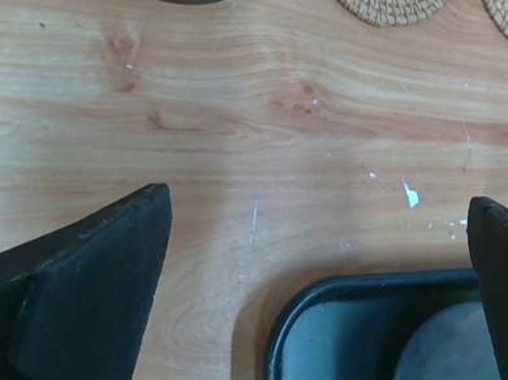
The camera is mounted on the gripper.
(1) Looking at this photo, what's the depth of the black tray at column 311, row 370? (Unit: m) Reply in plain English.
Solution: The distance between the camera and the black tray at column 311, row 370 comes out to 0.248 m.
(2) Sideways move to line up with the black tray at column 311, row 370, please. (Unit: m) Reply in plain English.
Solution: Measured left/right from the fingertips, the black tray at column 311, row 370 sits 0.003 m to the left.
